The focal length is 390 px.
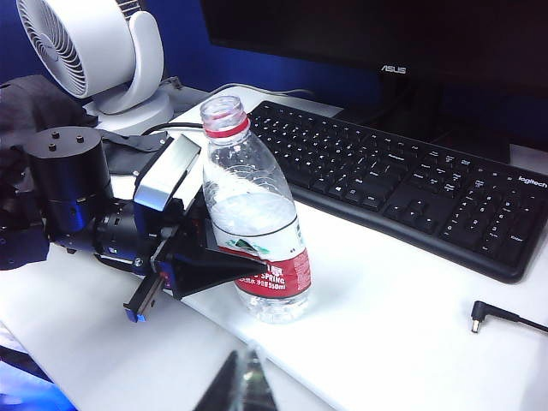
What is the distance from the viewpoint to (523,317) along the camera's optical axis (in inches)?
14.04

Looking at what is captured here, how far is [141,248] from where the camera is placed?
0.315m

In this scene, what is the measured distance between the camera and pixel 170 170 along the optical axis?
278mm

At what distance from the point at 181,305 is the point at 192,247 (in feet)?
0.572

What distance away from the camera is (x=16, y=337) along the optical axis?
0.461 m

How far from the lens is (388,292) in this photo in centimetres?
39.5

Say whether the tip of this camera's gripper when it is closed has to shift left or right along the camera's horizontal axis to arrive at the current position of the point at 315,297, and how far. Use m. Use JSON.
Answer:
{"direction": "right", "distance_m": 0.046}

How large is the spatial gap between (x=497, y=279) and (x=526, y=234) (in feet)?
0.189

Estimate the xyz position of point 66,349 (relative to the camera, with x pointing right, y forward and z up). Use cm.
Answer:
(-23.7, 43.7, -16.3)

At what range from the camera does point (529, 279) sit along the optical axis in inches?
15.15

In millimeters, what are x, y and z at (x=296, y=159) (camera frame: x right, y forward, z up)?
(25, 543, 62)

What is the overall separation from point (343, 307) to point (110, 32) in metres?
0.578

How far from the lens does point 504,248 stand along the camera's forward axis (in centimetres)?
39.2

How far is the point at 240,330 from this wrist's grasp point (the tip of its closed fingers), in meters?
0.304

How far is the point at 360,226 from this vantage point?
18.46 inches

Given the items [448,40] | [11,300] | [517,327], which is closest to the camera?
[517,327]

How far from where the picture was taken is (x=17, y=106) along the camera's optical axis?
1.940 ft

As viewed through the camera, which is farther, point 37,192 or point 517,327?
point 517,327

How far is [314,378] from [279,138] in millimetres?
351

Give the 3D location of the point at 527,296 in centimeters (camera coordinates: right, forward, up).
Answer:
(23.7, 37.2, -8.8)

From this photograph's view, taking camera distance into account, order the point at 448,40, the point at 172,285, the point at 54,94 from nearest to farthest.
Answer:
the point at 172,285 < the point at 448,40 < the point at 54,94

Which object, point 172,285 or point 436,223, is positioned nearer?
point 172,285

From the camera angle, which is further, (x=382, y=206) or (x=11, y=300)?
(x=11, y=300)

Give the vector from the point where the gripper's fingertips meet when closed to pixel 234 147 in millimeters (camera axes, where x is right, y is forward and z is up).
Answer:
(-21, 164, 75)

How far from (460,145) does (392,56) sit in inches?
6.90

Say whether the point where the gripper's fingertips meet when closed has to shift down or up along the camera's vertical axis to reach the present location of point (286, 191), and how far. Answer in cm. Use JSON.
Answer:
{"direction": "up", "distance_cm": 4.7}

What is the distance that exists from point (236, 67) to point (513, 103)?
0.519m
